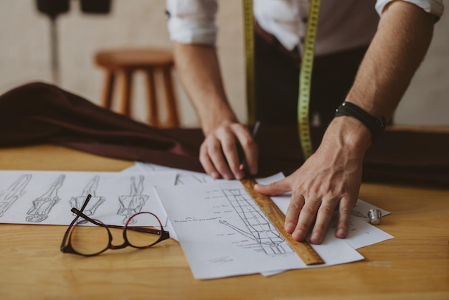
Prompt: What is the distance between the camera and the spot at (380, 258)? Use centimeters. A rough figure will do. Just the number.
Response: 91

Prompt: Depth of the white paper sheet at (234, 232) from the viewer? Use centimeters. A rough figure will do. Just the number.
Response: 96

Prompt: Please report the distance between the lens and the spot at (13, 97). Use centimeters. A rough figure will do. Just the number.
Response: 134

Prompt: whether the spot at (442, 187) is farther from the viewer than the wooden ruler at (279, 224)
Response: yes

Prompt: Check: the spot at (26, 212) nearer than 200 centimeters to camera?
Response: yes

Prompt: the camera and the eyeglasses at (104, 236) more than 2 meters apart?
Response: no

